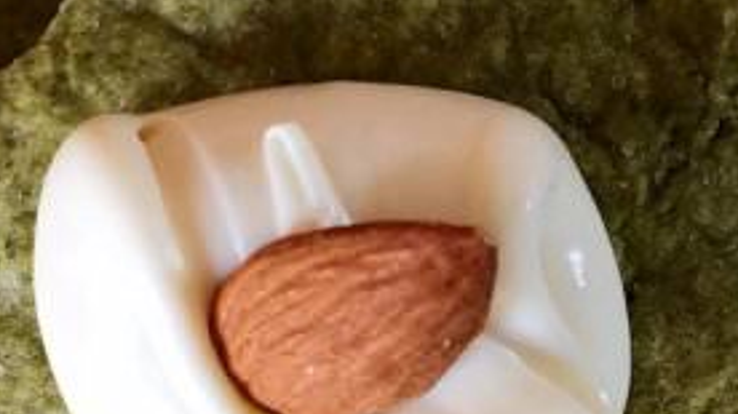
1. Measure the whole almond at column 351, row 319 for me, longest side. Measure in centimetres. Tell me briefly.
Measured along its longest side, the whole almond at column 351, row 319 is about 2.2 centimetres.
2. Can the hand, opened 3 centimetres, get around the whole almond at column 351, row 319? Return a boolean.
true
